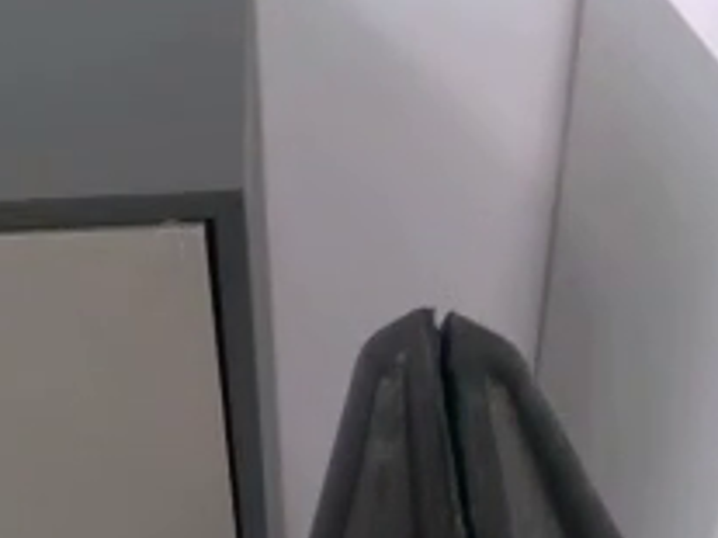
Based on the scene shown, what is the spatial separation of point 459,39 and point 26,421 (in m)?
0.329

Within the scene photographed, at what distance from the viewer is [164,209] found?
323 mm

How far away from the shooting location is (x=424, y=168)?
2.088 ft

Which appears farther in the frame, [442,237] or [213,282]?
[442,237]

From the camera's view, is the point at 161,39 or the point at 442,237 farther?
the point at 442,237

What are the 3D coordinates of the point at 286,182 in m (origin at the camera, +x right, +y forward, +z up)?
(-0.042, 0.642, 0.046)

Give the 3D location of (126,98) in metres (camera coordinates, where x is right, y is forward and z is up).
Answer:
(-0.075, 0.376, 0.054)

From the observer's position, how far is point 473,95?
614 millimetres

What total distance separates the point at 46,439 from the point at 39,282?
6.0cm

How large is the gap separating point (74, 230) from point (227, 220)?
4.3 cm

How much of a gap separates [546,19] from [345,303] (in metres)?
0.199

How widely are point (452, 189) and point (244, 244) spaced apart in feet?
1.066

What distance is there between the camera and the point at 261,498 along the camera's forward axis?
0.392m

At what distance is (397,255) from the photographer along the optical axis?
0.668 m

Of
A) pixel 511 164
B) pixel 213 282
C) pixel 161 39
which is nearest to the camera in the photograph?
pixel 213 282

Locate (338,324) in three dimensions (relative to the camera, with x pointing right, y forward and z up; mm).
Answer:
(-14, 694, -34)

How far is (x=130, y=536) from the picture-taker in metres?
0.388

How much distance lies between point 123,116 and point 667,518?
26.9cm

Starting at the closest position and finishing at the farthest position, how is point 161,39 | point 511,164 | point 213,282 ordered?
point 213,282, point 161,39, point 511,164

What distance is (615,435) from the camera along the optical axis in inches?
21.05

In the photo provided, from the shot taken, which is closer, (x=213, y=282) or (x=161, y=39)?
(x=213, y=282)

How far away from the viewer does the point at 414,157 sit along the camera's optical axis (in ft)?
2.078

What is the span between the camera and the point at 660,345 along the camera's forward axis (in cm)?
46.9
